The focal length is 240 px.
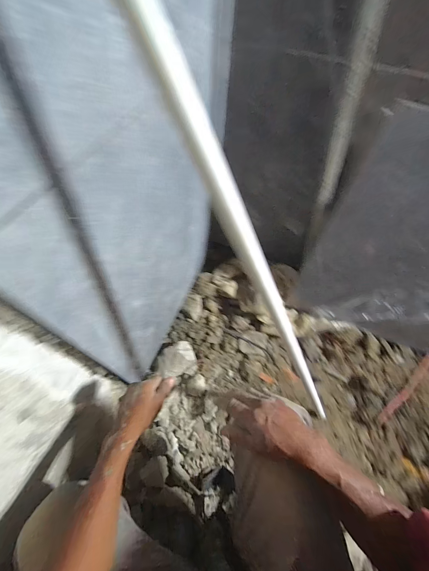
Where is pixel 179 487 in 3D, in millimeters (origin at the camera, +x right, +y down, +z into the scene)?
(-94, 545, 651)

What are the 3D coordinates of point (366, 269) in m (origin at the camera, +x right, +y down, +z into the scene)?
(0.445, -0.045, 0.707)

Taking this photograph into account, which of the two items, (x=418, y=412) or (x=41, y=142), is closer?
(x=41, y=142)

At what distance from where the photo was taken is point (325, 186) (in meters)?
0.576

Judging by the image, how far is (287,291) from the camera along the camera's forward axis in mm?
880

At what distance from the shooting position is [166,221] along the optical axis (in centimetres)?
48.9

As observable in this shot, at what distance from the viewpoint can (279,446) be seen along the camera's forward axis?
32.7 cm

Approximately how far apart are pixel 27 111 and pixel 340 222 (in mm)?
746

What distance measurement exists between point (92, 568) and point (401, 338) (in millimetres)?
961

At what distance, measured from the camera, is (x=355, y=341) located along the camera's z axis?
833 millimetres

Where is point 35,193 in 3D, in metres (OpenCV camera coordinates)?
(-0.161, -0.083, 0.217)

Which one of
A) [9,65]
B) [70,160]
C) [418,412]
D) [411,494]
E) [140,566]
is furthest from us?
[418,412]

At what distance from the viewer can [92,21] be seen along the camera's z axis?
0.687 feet

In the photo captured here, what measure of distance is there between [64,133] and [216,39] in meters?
0.418

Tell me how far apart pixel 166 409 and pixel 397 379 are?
0.746 metres

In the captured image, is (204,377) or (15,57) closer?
(15,57)

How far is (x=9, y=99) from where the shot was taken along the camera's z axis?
177 millimetres

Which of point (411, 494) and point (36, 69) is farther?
point (411, 494)

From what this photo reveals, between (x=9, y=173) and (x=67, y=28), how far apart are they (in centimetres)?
12.5

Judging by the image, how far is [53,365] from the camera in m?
0.409

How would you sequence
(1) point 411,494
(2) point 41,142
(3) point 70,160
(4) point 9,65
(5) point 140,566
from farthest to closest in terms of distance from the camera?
(1) point 411,494
(5) point 140,566
(3) point 70,160
(2) point 41,142
(4) point 9,65

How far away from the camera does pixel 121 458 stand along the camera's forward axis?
364 mm

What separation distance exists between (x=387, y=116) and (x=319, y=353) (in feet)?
2.257
